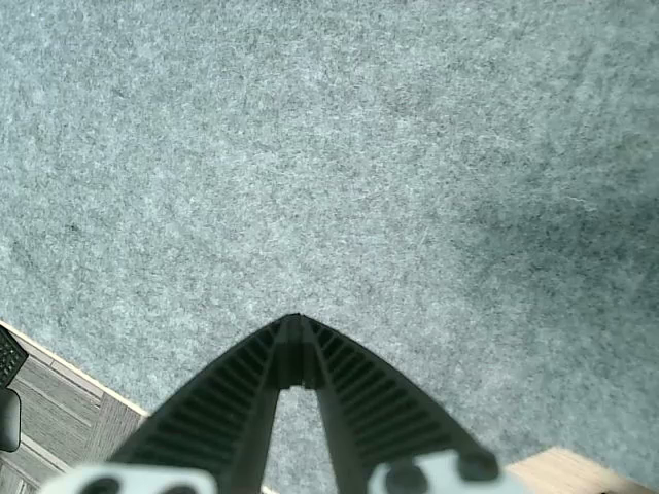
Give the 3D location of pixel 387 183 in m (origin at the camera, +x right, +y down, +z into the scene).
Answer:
(0.027, -0.030, 0.213)

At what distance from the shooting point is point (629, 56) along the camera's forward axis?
182mm

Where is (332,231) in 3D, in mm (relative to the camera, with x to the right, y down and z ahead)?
(2, -8, 223)

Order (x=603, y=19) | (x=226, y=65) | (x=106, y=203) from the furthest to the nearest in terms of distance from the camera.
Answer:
(x=106, y=203) → (x=226, y=65) → (x=603, y=19)

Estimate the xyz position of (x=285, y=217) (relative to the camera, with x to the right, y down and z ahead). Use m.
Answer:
(-0.021, -0.015, 0.230)

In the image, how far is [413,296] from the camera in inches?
8.38

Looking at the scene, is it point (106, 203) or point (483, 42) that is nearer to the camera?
point (483, 42)

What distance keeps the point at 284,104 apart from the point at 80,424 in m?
1.223

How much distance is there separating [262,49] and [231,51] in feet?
0.056

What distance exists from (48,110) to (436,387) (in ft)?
0.862

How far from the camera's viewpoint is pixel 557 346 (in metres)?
0.195

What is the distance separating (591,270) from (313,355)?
0.136m

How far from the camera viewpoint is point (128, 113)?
0.254 m

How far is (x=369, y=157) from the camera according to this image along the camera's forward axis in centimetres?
21.5

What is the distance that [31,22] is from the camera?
0.272m

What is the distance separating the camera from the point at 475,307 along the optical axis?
205 millimetres

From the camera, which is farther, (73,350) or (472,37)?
(73,350)

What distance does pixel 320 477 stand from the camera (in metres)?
0.233

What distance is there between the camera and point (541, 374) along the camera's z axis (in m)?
0.197

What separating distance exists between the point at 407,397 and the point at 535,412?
0.439 ft

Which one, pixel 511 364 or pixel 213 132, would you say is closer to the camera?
pixel 511 364

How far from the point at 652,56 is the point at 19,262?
0.342m

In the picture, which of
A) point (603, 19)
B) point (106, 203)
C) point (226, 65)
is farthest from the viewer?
point (106, 203)
